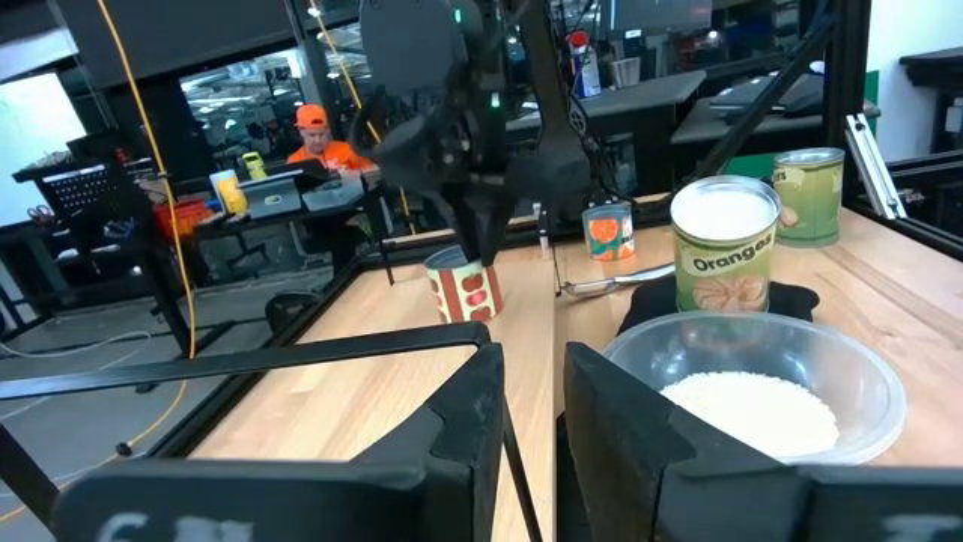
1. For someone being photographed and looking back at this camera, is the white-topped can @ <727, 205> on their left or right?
Left
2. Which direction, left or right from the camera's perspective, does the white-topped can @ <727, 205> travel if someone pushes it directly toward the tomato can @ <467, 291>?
Left
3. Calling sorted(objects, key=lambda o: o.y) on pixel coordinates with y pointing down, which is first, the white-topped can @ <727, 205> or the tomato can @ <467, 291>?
The white-topped can
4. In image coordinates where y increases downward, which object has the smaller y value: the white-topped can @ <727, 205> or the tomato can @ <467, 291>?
The white-topped can
